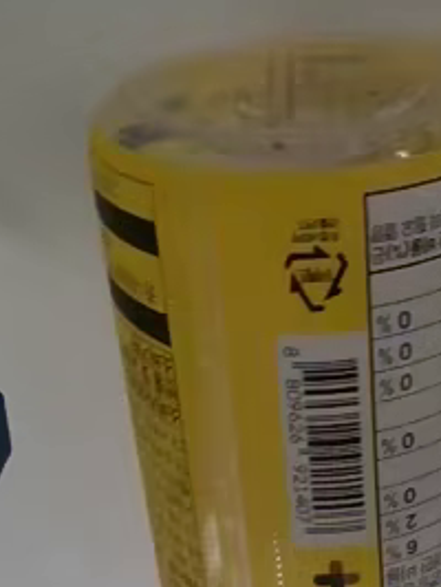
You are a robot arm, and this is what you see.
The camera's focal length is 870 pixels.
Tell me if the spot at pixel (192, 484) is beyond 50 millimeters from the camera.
Yes.
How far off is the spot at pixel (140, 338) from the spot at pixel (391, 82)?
Approximately 64 millimeters.
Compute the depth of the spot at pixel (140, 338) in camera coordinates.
Approximately 120 millimeters.
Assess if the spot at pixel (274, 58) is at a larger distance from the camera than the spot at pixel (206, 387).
Yes.
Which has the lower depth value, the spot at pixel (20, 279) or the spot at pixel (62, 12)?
The spot at pixel (62, 12).
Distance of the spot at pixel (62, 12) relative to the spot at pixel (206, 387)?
Approximately 82 millimeters.
